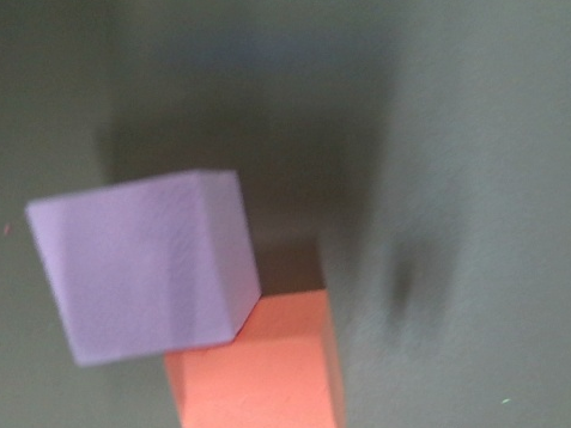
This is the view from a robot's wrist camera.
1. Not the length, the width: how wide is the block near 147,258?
8 centimeters
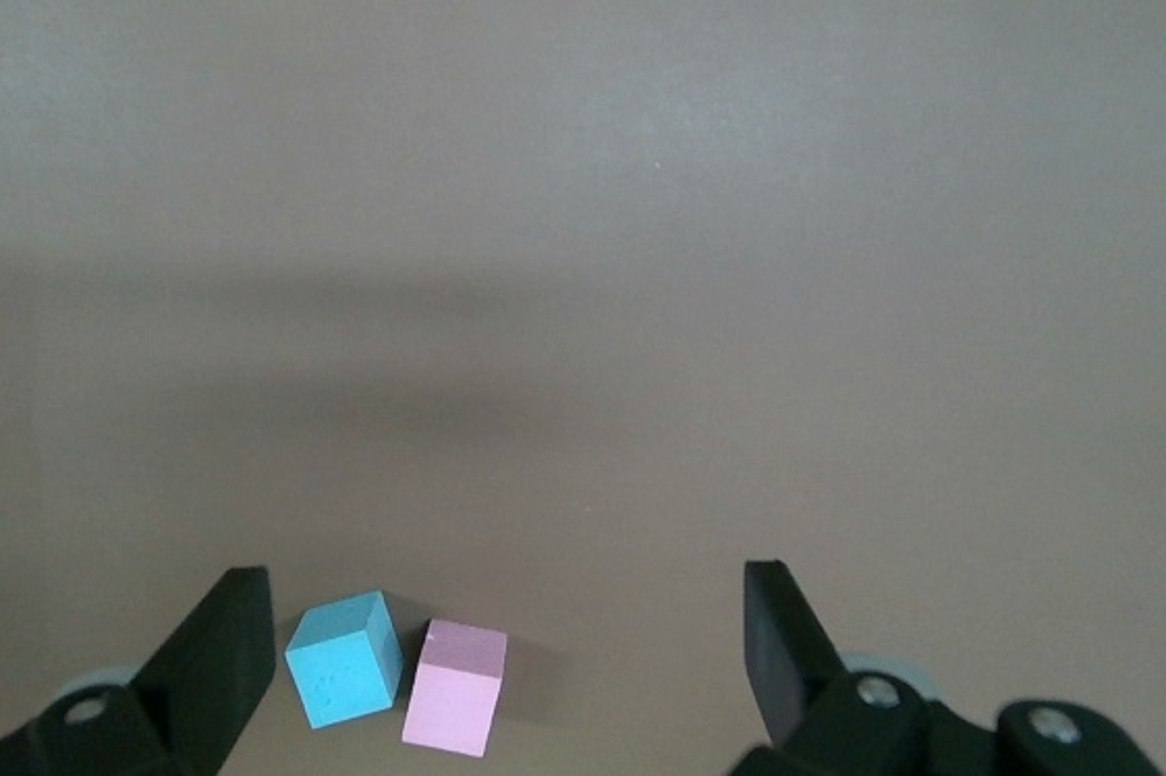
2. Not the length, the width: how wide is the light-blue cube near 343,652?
7 centimeters
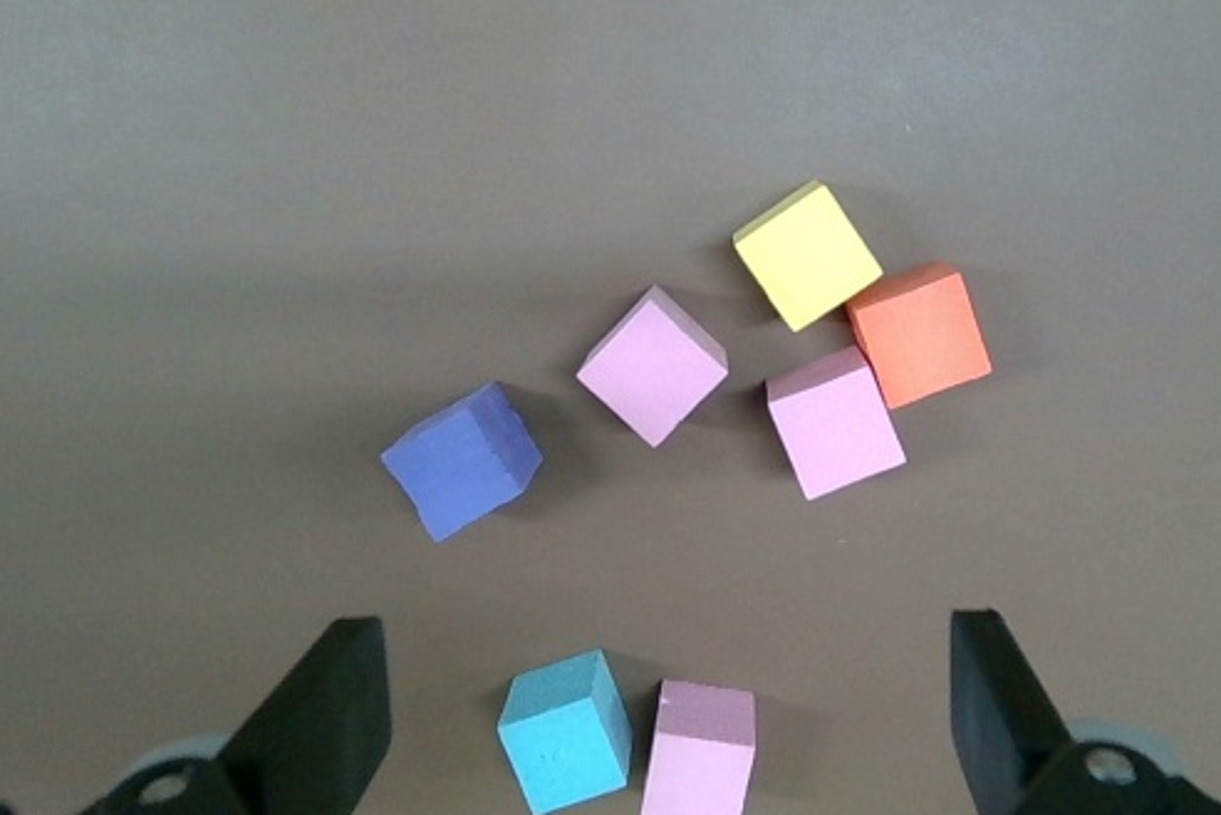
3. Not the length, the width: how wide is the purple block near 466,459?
8 centimeters
